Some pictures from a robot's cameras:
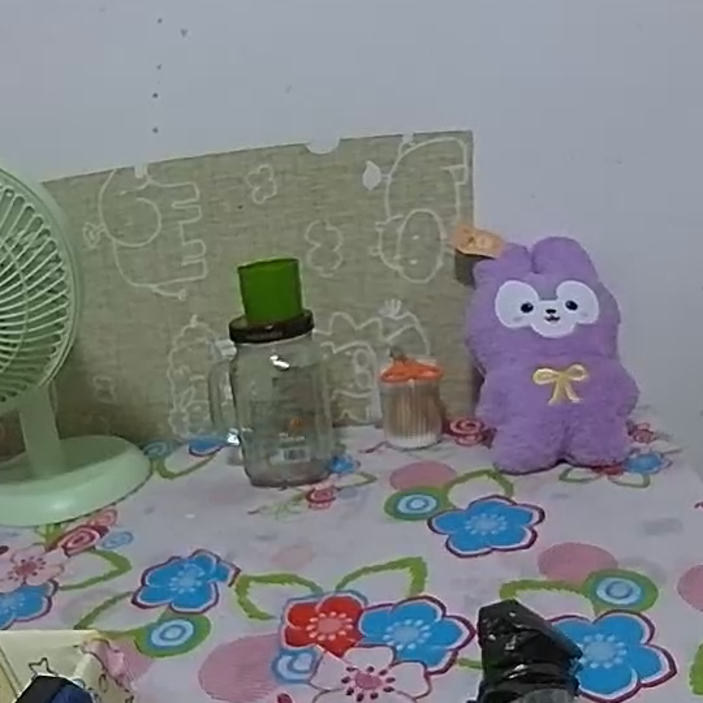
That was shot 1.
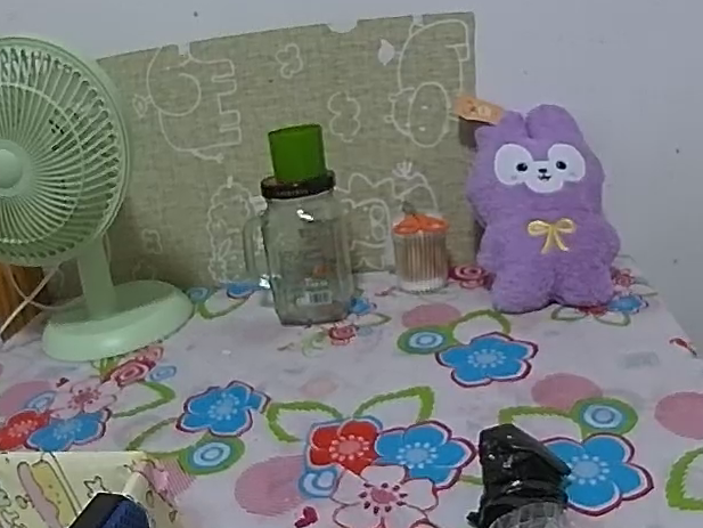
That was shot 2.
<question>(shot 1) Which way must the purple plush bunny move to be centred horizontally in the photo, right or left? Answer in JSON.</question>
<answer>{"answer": "left"}</answer>
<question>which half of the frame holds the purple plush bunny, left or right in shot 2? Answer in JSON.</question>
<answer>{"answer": "right"}</answer>
